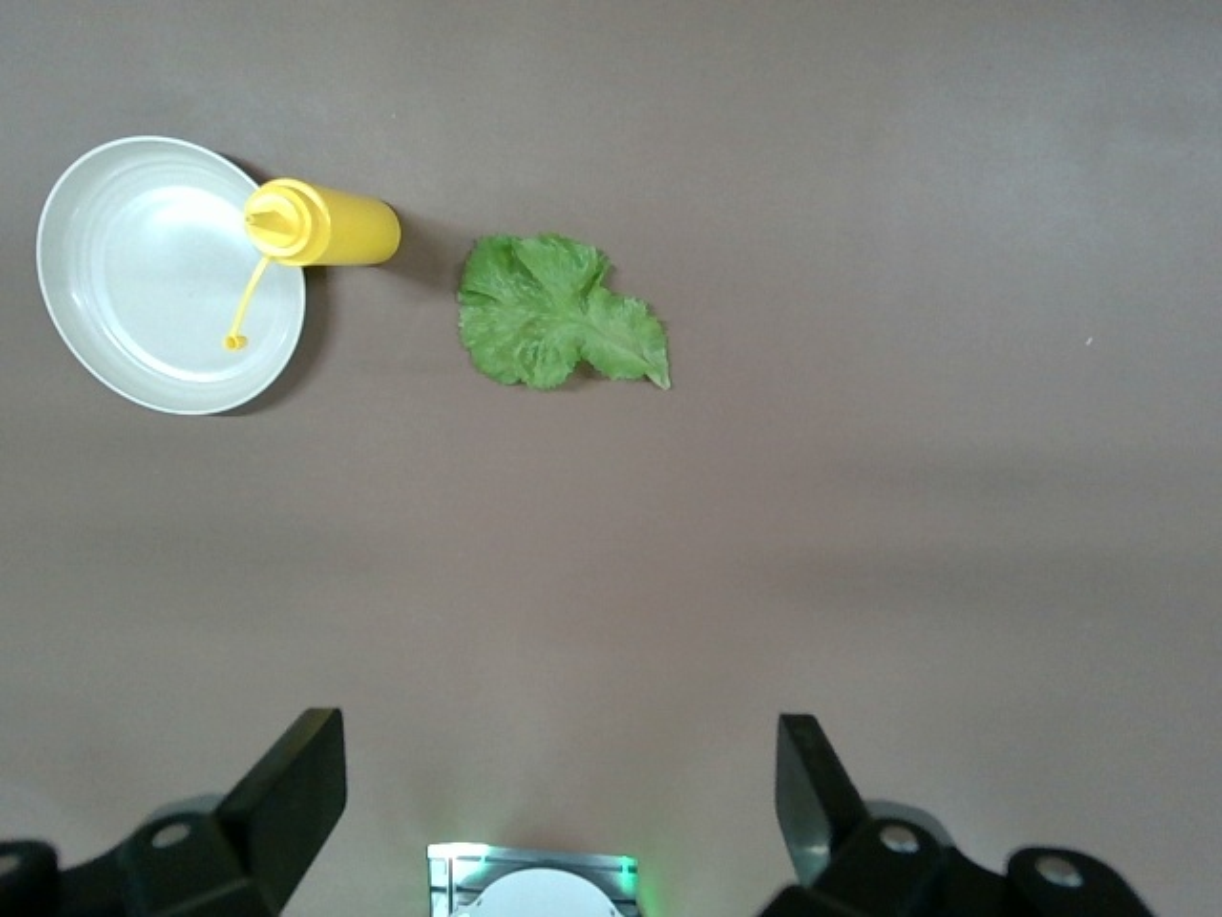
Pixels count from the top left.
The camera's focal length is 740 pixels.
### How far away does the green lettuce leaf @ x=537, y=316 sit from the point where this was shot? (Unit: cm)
Around 54.6 centimetres.

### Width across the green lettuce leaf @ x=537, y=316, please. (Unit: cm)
Around 14.1 centimetres.

